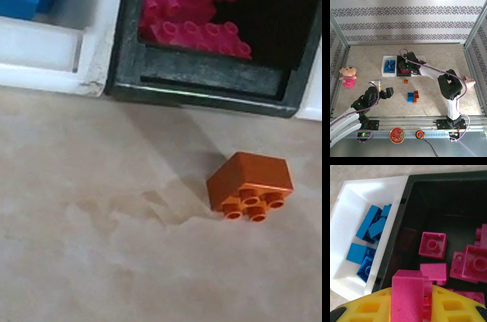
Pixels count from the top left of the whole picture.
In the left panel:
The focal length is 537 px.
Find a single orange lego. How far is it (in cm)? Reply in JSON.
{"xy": [251, 185], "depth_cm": 26.5}
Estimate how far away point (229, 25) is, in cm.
33.1
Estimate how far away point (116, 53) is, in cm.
25.1
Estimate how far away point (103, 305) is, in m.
0.235
